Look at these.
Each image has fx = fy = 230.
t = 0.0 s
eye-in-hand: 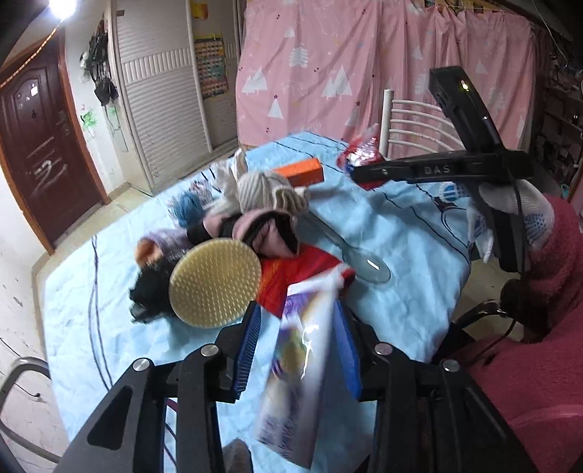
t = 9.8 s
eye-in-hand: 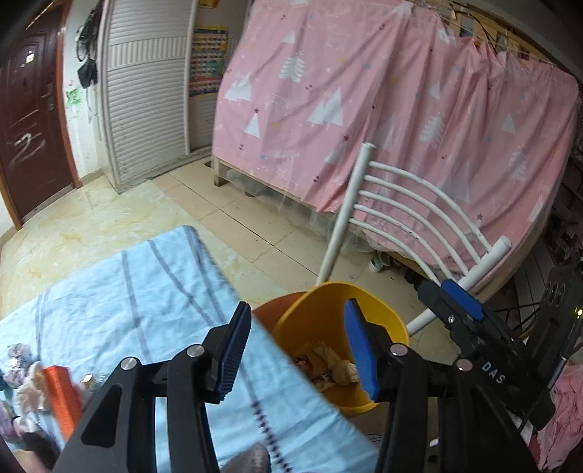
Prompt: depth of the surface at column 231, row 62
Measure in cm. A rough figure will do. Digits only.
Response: 120

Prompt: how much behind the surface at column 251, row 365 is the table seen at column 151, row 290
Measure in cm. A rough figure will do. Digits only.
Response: 3

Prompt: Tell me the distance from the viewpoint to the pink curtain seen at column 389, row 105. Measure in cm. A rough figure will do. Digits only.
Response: 93

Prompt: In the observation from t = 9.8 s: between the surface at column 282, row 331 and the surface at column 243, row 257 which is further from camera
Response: surface at column 243, row 257

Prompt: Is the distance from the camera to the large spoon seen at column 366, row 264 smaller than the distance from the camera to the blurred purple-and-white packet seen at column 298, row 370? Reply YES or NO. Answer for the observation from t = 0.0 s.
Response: NO

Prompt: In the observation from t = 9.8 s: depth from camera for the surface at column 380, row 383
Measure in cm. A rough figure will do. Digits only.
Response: 6

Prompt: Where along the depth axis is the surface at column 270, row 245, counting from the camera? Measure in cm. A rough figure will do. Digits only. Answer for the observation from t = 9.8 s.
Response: 137

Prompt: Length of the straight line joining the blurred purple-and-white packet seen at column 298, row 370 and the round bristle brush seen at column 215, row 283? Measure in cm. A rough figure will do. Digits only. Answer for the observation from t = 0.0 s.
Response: 9

